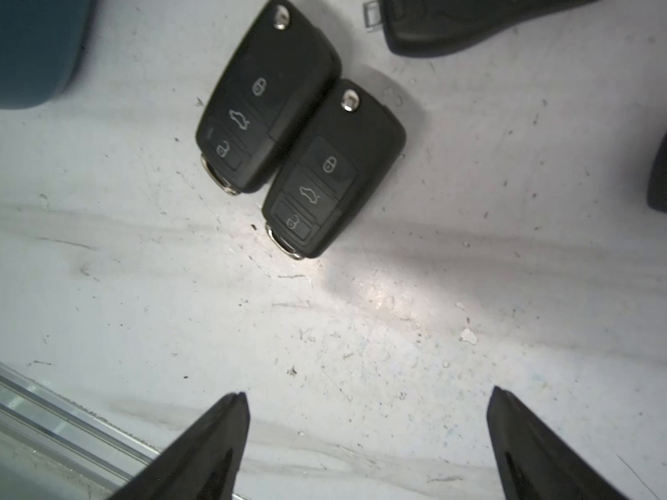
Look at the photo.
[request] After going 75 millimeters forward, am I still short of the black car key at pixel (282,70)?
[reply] no
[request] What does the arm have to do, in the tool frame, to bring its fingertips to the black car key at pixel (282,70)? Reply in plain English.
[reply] Measured from the fingertips in the gripper's own frame, the black car key at pixel (282,70) lies 30 millimeters left, 97 millimeters up and 51 millimeters forward.
